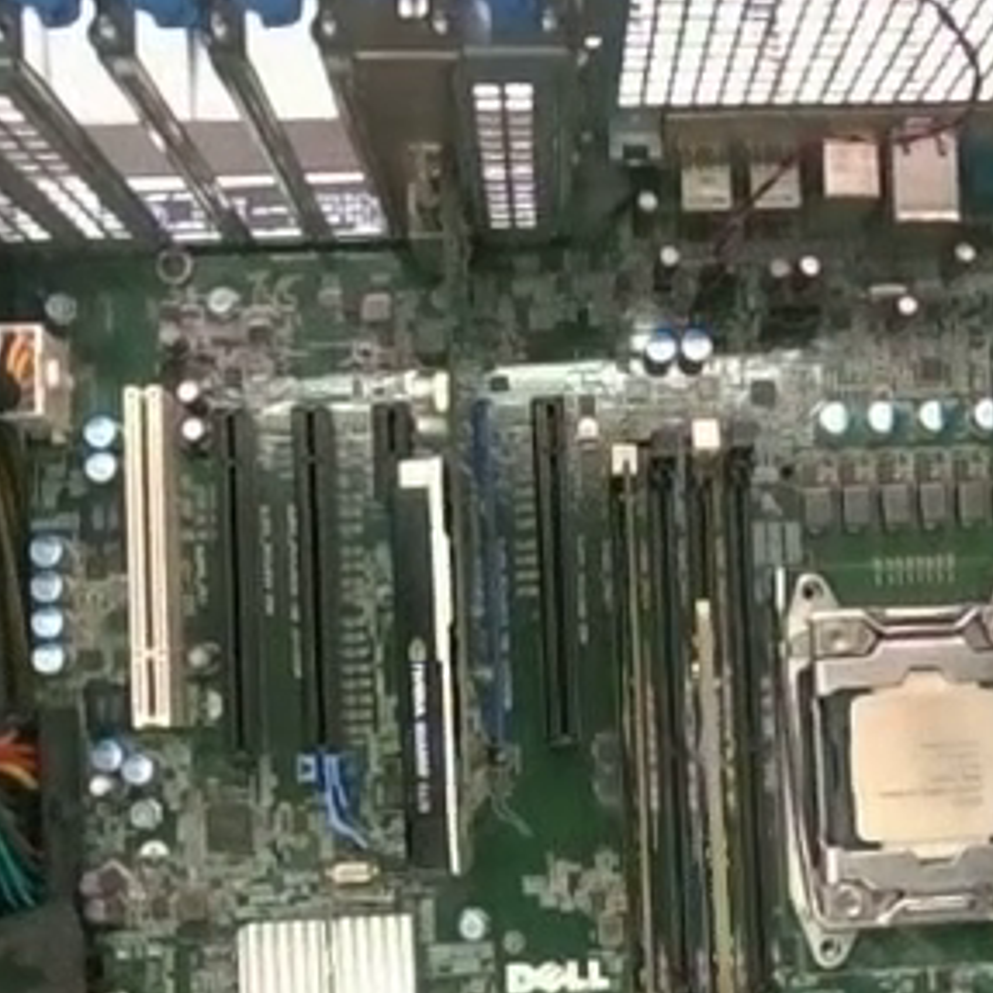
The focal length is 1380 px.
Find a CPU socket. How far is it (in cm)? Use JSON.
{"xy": [922, 724], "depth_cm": 35.8}
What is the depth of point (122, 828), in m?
0.350
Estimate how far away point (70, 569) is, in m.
0.350
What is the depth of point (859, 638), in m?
0.362
